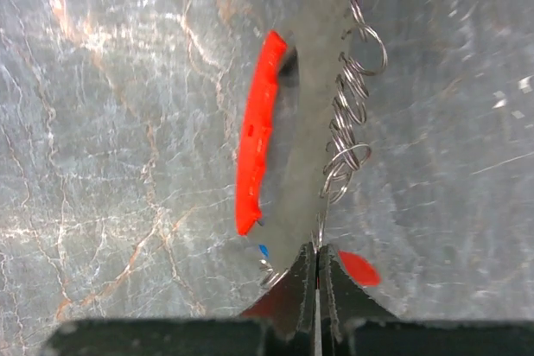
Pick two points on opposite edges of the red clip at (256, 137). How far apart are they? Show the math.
Actual size ≈ 12.4 cm
Edge pixels: (242, 234), (272, 31)
Size in pixels = √((272 − 242)² + (234 − 31)²) = 205 px
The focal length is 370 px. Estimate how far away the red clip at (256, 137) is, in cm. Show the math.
Distance = focal length × actual size ÷ size in pixels = 370 × 12.4 ÷ 205 = 22.4 cm
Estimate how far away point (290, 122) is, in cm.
24.0
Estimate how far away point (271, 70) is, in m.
0.222
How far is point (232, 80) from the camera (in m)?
0.230
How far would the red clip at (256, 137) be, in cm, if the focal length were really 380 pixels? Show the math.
Distance = focal length × actual size ÷ size in pixels = 380 × 12.4 ÷ 205 = 23.0 cm
